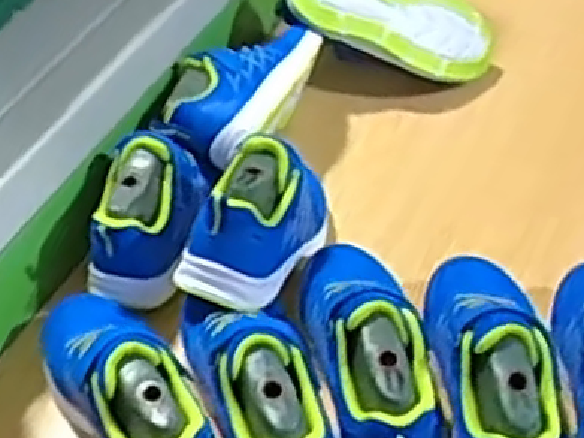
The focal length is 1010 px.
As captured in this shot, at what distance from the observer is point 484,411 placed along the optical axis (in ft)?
2.005

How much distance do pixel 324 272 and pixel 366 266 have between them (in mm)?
31

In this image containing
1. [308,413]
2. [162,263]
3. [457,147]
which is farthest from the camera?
[457,147]

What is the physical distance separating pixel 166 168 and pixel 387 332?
0.728 ft

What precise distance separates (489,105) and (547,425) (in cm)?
41.5

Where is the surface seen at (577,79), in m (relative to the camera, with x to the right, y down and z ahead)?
(0.266, -0.131, 0.977)

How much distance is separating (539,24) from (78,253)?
1.694 ft

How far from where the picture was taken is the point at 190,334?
0.681 m

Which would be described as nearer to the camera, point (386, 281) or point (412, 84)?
point (386, 281)

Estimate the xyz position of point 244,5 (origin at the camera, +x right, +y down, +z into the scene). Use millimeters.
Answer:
(-47, -210, 985)

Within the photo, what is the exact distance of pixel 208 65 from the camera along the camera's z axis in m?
0.850

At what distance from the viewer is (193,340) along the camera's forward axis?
0.677 m

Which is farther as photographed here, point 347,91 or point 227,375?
point 347,91

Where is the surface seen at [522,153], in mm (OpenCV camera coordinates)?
(205, -60, 932)

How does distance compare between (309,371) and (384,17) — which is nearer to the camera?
(309,371)

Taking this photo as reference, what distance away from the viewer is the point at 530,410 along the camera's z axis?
1.959 feet

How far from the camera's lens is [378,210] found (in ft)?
2.906

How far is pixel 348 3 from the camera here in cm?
92.0

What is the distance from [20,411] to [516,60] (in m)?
0.569

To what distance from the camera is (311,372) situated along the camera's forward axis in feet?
2.077

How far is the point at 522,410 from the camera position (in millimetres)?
597

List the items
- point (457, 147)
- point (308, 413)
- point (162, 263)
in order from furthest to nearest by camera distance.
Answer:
point (457, 147), point (162, 263), point (308, 413)

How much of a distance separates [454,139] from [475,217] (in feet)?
0.252
